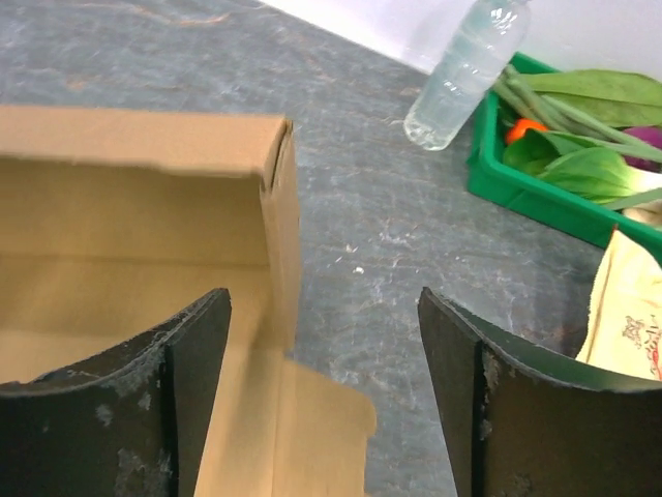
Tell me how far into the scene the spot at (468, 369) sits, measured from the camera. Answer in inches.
About 4.0in from the camera.
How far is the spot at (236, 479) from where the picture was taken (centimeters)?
Its depth is about 18.0cm.
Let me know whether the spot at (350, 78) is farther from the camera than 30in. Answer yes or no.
No
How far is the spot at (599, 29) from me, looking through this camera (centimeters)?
Approximately 51.7cm.
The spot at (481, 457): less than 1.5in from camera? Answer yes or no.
No
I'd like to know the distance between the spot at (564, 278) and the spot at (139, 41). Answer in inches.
Close to 22.4in.
